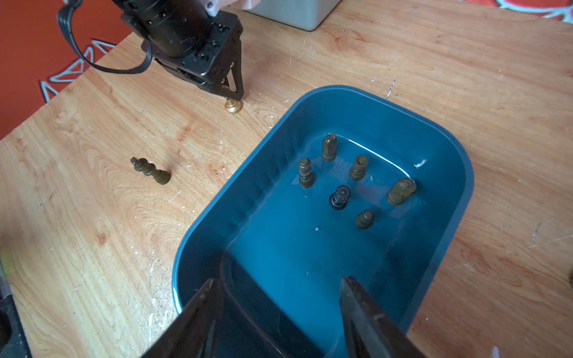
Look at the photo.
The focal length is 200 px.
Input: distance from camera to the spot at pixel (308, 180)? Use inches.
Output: 9.1 in
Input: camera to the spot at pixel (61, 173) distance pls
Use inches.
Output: 12.8 in
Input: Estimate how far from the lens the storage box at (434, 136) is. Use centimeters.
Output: 18.0 cm
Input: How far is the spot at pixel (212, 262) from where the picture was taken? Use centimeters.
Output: 21.2 cm
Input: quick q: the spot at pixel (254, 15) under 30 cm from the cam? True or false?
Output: false
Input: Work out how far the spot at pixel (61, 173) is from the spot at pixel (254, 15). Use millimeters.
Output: 433 mm
